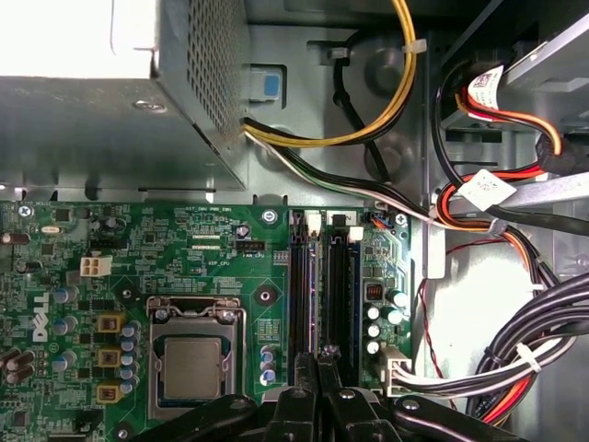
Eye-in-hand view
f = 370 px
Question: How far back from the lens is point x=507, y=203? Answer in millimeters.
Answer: about 133mm

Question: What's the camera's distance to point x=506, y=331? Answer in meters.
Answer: about 0.159m

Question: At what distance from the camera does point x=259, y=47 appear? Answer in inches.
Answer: about 8.5in

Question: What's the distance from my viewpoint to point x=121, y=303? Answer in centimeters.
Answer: about 19.7cm

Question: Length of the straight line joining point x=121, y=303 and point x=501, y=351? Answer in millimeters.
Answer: about 188mm

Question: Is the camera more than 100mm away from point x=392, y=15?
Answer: yes

